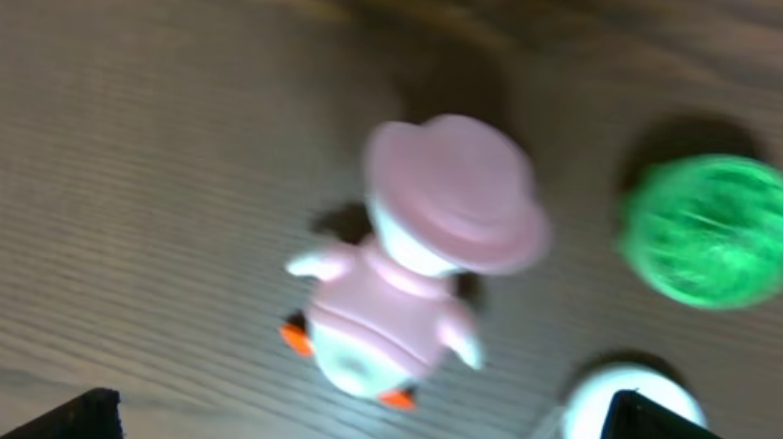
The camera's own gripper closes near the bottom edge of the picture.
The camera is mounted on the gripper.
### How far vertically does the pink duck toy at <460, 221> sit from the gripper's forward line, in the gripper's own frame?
Up 1.0 cm.

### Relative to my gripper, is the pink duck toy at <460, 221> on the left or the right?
Right.

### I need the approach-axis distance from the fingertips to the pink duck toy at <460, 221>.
6.8 cm.

